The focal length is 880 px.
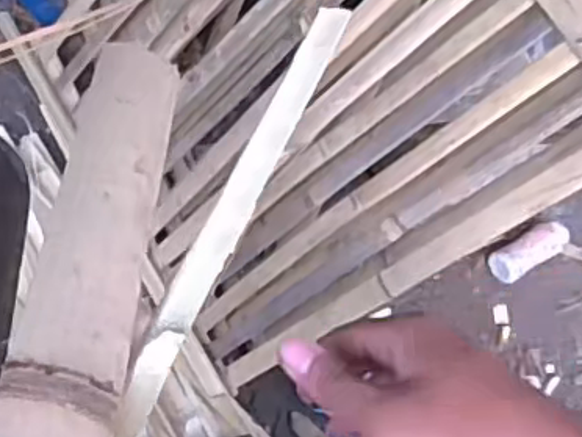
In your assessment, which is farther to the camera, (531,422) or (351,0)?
(351,0)

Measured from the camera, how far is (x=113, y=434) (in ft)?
1.20

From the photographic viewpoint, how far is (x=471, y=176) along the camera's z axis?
0.70 meters

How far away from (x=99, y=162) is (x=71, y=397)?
0.475 feet

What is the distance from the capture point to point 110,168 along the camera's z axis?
18.07 inches

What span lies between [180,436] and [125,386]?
1.523 ft

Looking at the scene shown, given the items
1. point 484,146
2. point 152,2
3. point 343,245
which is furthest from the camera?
point 152,2

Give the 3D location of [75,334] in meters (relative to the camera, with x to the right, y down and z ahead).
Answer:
(-0.096, 0.052, 0.384)

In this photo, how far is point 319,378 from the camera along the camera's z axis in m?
0.40

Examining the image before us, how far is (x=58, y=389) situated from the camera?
14.11 inches

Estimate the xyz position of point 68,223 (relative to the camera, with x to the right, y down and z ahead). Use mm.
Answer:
(-112, 2, 429)

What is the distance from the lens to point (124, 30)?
931 mm

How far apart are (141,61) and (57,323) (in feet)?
0.66

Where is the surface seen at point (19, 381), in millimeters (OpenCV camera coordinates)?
(-114, 68, 358)

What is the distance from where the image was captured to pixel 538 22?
66.3cm

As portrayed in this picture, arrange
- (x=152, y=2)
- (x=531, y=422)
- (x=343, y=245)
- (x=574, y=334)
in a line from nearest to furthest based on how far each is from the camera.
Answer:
(x=531, y=422) < (x=343, y=245) < (x=152, y=2) < (x=574, y=334)

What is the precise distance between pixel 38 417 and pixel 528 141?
44.4 cm

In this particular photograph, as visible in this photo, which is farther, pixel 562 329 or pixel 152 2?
pixel 562 329

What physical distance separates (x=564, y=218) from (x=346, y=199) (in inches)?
15.38

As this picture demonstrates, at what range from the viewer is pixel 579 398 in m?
0.95

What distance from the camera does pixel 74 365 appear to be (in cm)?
37.1

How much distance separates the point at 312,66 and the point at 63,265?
202 millimetres
